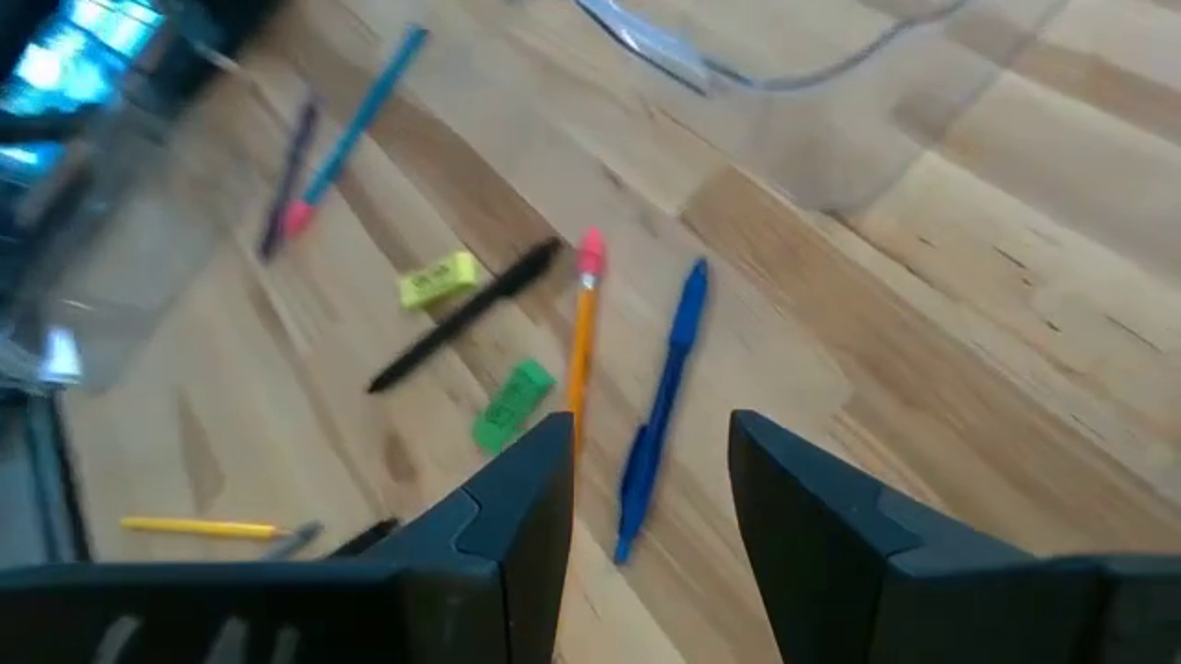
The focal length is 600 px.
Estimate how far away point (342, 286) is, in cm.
38.7
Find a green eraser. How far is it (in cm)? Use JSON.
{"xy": [512, 401], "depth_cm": 30.4}
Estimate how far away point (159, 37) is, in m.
0.552
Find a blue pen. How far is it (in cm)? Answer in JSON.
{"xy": [657, 415], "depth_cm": 26.7}
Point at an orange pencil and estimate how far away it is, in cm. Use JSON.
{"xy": [582, 351], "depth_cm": 29.4}
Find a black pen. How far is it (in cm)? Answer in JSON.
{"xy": [462, 318], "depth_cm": 33.1}
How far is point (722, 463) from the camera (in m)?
0.254
